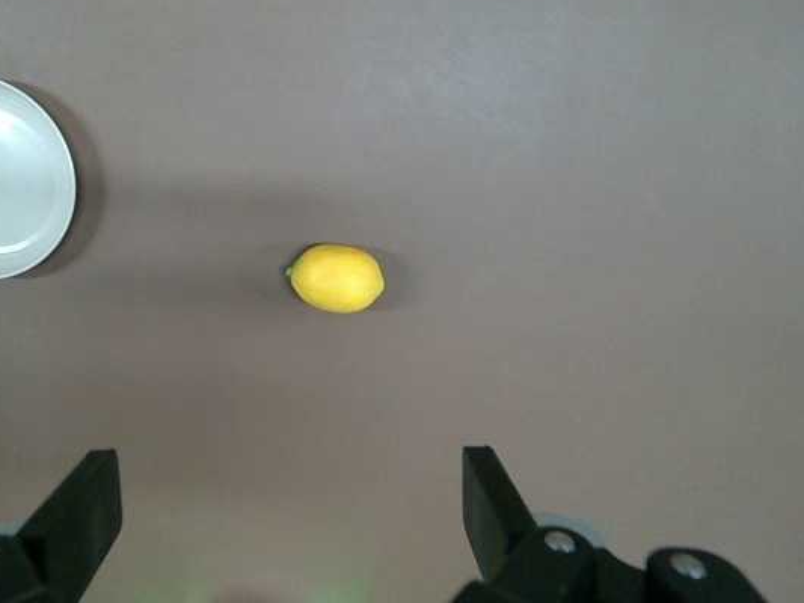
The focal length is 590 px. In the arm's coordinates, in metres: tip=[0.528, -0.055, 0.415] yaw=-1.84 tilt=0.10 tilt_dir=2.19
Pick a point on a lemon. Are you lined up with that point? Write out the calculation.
Lemon: at (335, 278)
Spot straight below the gripper: (341, 222)
Error right in the image: about -0.003 m
Error up in the image: about -0.041 m
Image right, in the arm's axes = (cos(yaw), sin(yaw)) = (cos(-1.84), sin(-1.84)) = (-0.266, -0.964)
Image up, in the arm's axes = (-sin(yaw), cos(yaw)) = (0.964, -0.266)
Move = error right * image right + error up * image up = -0.003 * (-0.266, -0.964) + (-0.041) * (0.964, -0.266) = (-0.039, 0.014) m
Target = tip + move = (0.528, -0.055) + (-0.039, 0.014) = (0.489, -0.041) m
Distance to move = sqrt((-0.039)^2 + 0.014^2) = 0.041 m
Lined up (within 0.02 m)? 0.041 >= 0.02, so no
